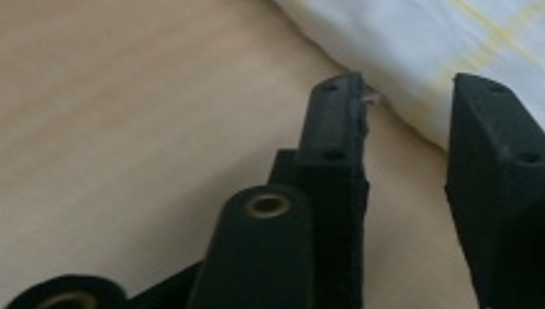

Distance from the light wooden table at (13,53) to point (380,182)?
10.2cm.

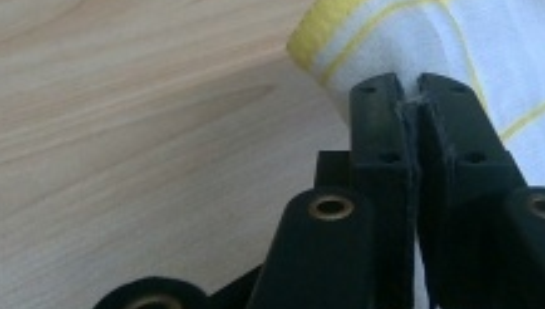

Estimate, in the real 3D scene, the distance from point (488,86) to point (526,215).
6.0cm.

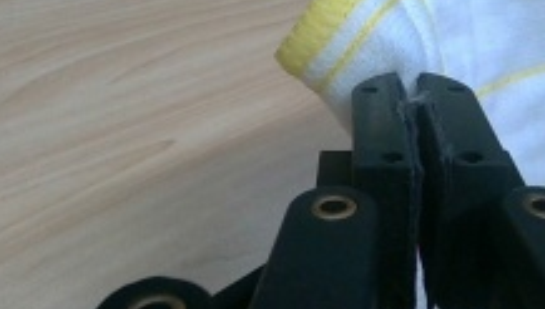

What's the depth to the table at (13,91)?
27.0cm.

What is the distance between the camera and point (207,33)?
30.9cm.

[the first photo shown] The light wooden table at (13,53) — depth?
15.3cm.

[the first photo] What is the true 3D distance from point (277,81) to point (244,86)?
0.9cm.

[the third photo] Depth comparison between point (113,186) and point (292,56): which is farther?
Point (113,186).

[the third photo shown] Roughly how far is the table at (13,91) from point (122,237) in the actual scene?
9.5cm.

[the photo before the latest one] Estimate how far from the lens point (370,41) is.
9.7cm.

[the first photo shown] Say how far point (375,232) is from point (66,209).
7.1cm.

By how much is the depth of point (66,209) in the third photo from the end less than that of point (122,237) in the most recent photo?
9.7cm.

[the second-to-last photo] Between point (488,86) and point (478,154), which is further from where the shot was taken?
Point (488,86).

